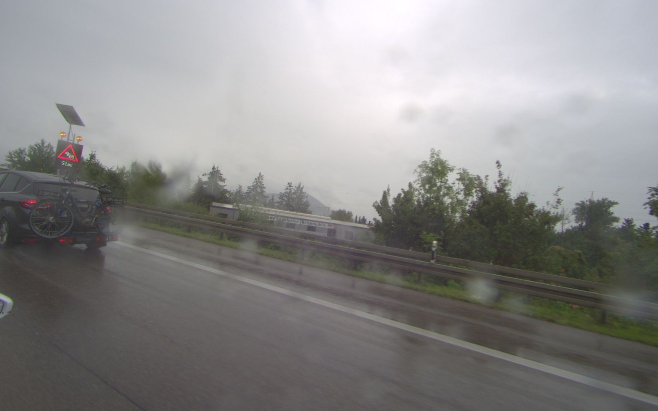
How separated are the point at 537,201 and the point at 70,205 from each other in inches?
681

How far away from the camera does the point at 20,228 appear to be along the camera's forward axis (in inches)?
231

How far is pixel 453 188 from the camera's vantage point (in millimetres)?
15901

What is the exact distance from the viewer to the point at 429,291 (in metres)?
8.38

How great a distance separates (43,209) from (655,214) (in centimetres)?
1878

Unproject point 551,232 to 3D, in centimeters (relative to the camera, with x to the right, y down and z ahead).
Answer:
(1023, 78, 1568)

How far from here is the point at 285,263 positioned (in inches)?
395

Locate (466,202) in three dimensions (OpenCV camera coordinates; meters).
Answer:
(6.21, -0.55, 15.47)

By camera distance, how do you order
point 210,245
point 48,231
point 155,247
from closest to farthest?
point 48,231 < point 155,247 < point 210,245

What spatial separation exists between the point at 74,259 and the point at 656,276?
16.6 m

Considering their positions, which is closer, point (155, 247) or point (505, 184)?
point (155, 247)

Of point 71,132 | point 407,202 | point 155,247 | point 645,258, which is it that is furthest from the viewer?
point 71,132

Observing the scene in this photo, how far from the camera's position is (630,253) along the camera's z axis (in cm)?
1431

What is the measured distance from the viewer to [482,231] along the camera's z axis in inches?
551

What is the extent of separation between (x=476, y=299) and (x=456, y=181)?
9.27 meters

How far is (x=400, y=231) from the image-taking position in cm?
1841

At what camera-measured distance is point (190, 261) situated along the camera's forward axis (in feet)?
26.2

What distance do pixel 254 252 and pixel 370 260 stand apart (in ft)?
13.3

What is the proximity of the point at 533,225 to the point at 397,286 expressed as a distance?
8375mm

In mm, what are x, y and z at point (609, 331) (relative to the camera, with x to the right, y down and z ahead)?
(5514, 2220, 6680)

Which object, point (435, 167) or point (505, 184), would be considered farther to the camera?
point (435, 167)

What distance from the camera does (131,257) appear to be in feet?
22.2

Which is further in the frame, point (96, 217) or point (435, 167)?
point (435, 167)
